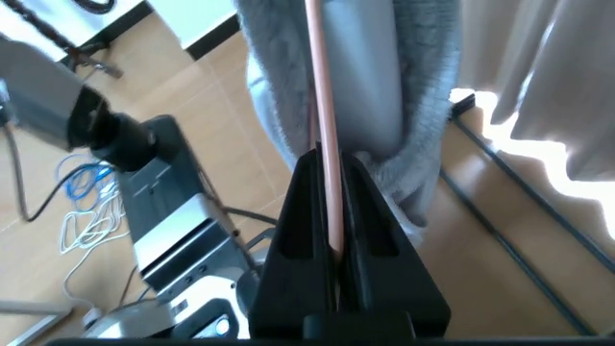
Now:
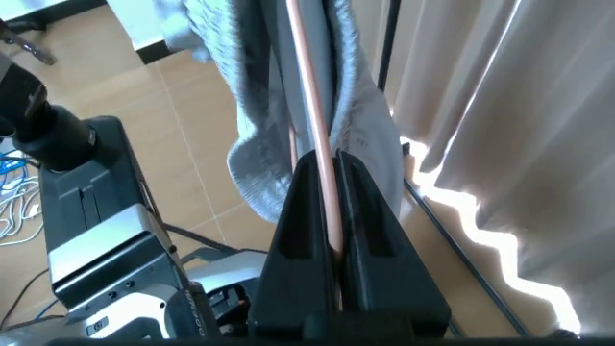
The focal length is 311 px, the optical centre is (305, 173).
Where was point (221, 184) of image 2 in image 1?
[280, 164]
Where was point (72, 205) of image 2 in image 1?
[144, 201]
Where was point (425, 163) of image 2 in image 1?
[496, 114]
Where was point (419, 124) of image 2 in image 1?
[482, 73]
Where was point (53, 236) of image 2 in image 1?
[135, 230]
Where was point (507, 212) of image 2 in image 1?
[605, 159]
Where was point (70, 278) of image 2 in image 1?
[153, 266]
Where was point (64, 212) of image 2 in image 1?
[140, 208]
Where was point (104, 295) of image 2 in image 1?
[182, 279]
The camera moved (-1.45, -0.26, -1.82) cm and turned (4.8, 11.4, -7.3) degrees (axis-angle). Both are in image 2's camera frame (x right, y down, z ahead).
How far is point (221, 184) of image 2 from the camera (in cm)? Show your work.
In image 1: (280, 164)
Lens distortion: small
With the camera's turn undone = (280, 164) rotated by (-4.8, -11.4, 7.3) degrees = (216, 183)
Shift in x = 216 - 221 = -5 px, too small to triangulate
Estimated depth: about 127.2 cm
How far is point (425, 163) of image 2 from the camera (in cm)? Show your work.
In image 1: (496, 114)
Lens distortion: small
With the camera's turn undone = (496, 114) rotated by (-4.8, -11.4, 7.3) degrees = (422, 163)
Shift in x = 422 - 425 = -3 px, too small to triangulate
Estimated depth: about 109.3 cm
